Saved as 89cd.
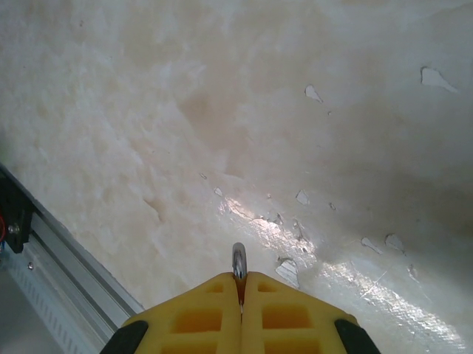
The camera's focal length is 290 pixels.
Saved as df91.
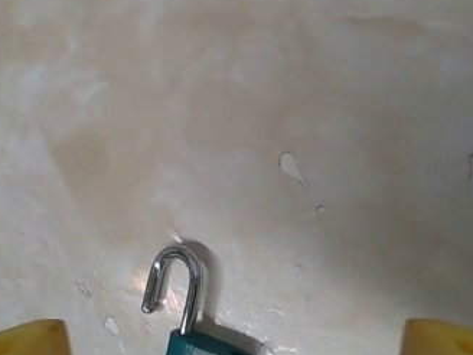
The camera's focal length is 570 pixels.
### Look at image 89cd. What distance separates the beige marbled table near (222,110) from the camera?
18.0 cm

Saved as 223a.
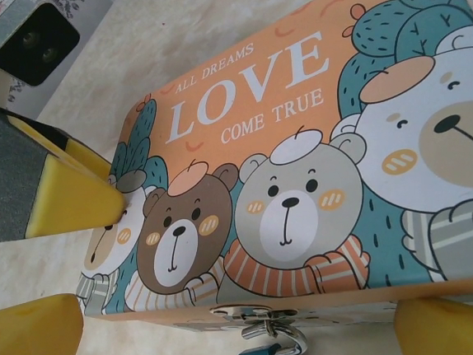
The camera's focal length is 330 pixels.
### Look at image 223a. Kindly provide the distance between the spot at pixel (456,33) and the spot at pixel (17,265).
44.0 cm

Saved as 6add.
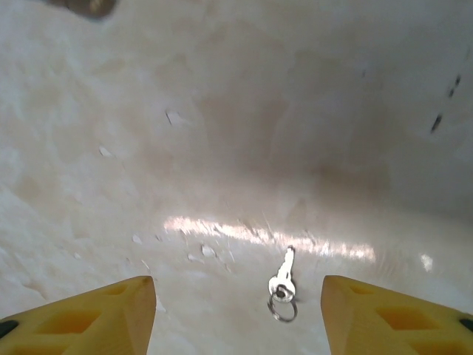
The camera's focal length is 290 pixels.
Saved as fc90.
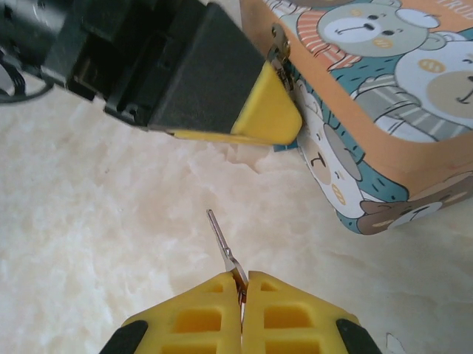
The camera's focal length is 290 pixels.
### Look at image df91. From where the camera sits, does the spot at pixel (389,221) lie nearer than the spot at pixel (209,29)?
yes

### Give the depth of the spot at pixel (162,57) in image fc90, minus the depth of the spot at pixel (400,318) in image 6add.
5.5 cm

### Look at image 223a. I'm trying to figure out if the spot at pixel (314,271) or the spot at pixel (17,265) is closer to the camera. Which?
the spot at pixel (314,271)

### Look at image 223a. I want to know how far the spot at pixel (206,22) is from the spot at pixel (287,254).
34.6 cm

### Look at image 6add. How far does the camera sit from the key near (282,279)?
14.8 cm

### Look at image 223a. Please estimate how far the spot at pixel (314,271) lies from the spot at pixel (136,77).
39.3 cm

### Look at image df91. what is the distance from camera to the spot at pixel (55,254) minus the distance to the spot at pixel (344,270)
4.6 cm

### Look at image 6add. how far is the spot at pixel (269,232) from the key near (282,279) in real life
2.6 cm

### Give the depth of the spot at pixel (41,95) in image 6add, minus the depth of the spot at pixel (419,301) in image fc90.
2.4 cm

